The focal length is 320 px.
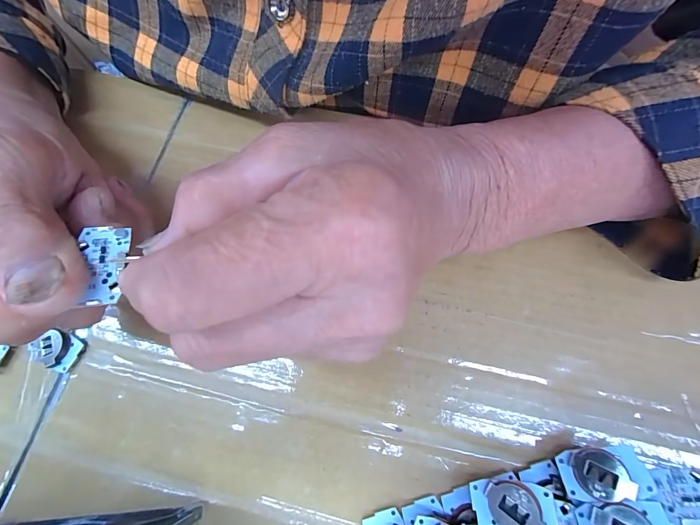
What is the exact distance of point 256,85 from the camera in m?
0.182

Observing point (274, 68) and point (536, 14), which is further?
point (274, 68)

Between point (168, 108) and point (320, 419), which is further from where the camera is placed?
point (168, 108)

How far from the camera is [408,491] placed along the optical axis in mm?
147

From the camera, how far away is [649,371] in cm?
15.8

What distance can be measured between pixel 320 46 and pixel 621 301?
0.207 m

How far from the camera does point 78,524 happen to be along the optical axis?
0.146 metres

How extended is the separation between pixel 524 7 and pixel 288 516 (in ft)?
0.803

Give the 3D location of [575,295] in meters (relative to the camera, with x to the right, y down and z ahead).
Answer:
(0.121, 0.018, 0.173)

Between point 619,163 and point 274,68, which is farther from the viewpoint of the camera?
point 274,68

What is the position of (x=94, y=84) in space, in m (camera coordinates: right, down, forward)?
(-0.187, -0.130, 0.237)

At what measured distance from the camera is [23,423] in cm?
16.4

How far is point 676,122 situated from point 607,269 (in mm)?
78

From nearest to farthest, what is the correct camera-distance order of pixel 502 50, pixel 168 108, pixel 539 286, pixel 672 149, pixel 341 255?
pixel 341 255
pixel 672 149
pixel 502 50
pixel 539 286
pixel 168 108

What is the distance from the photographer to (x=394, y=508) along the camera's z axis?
14.4 centimetres

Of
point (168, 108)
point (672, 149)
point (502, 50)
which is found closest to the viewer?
point (672, 149)

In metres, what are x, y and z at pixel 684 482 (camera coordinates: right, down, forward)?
(0.126, 0.083, 0.122)

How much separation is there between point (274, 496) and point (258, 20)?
0.239 metres

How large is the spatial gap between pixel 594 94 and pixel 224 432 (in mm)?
227

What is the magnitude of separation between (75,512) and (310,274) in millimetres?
180

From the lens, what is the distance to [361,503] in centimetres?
14.7

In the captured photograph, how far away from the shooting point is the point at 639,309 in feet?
0.555

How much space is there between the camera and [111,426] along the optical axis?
0.531 feet
